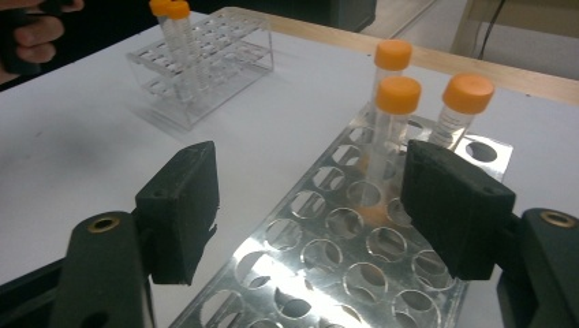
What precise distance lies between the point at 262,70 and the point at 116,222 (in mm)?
375

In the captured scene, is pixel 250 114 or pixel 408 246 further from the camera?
pixel 250 114

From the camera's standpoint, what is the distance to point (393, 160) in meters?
0.18

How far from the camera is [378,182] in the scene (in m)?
0.17

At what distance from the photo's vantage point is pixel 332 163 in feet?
0.62

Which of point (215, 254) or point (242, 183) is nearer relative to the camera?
point (215, 254)

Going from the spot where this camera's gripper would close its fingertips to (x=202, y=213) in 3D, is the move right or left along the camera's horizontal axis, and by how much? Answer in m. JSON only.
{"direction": "left", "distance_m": 0.035}

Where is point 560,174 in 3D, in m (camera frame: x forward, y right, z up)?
(0.262, 0.241, -0.009)

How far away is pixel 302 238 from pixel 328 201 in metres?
0.03

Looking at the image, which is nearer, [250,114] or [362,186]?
[362,186]

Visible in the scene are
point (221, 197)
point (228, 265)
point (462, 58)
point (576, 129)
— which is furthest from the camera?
point (462, 58)

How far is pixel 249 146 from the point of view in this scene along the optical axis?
315mm

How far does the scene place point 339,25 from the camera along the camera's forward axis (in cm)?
161.0

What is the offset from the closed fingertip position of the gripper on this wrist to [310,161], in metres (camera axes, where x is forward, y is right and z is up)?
(0.181, 0.012, 0.008)

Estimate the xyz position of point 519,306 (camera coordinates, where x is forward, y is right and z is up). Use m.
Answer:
(0.064, 0.050, -0.031)

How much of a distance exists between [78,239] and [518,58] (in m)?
2.21

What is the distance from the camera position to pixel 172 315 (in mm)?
204

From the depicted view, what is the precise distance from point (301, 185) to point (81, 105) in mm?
364

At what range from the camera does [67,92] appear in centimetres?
41.6

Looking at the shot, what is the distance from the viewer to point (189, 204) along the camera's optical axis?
0.08 m

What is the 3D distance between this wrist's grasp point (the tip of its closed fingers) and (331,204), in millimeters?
59

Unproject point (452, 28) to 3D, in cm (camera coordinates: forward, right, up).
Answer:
(206.7, 114.7, 95.3)

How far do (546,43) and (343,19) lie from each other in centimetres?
126.1

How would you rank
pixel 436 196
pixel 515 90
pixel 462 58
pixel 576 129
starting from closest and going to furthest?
pixel 436 196, pixel 576 129, pixel 515 90, pixel 462 58

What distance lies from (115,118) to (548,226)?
41.3cm

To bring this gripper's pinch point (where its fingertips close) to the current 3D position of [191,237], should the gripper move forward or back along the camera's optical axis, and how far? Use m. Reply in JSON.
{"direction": "back", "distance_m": 0.032}

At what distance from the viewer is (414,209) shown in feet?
0.32
